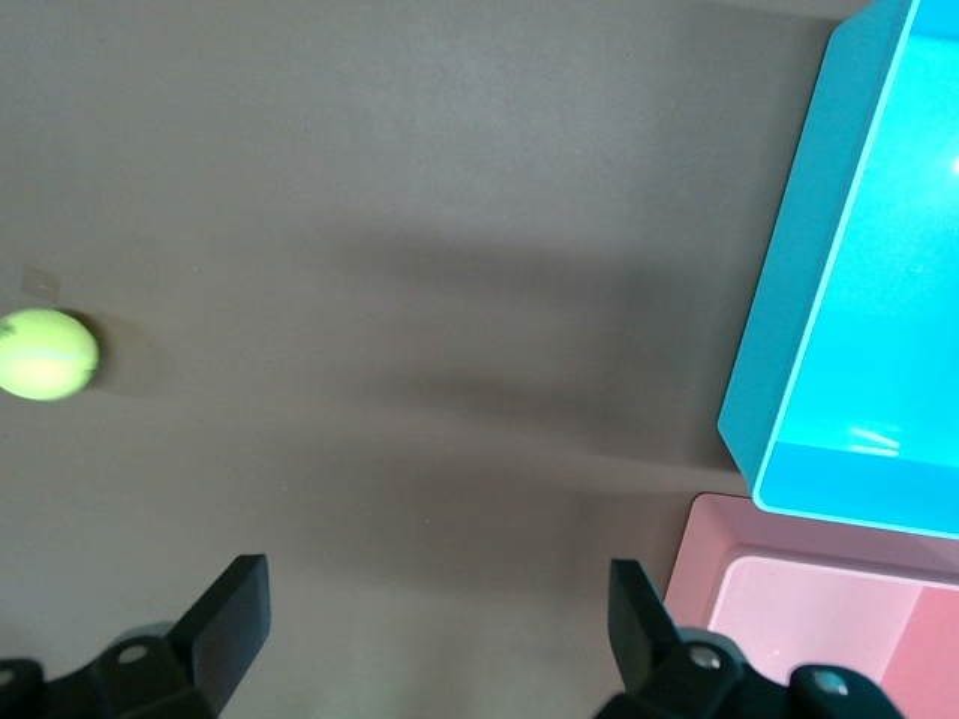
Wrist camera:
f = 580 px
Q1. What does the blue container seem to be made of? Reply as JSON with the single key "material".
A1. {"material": "plastic"}

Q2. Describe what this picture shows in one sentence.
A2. A black two-fingered gripper reaches over a plain grey surface with a yellow-green tennis ball on the left and a bright blue bin and a pink bin on the right.

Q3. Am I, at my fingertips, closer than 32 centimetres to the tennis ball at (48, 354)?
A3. no

